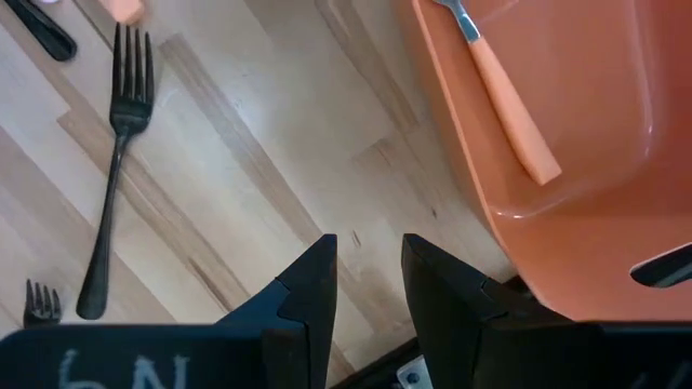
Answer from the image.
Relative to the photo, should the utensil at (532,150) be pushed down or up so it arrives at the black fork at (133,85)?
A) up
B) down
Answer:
A
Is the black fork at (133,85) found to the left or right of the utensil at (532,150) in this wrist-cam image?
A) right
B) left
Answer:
B
